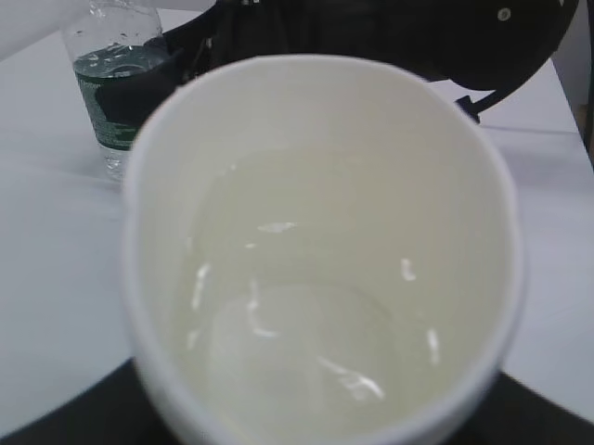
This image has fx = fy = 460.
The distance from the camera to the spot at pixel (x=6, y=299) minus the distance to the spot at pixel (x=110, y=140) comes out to -45 mm.
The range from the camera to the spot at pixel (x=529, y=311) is 234 mm.
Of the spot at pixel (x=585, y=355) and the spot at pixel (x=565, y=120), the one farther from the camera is the spot at pixel (x=565, y=120).
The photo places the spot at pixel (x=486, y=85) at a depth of 243 mm.
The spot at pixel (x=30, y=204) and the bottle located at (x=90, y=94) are 90 mm apart.
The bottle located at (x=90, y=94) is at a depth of 272 mm.
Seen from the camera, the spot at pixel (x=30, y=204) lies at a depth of 304 mm.
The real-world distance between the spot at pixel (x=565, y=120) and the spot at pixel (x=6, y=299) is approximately 413 mm.
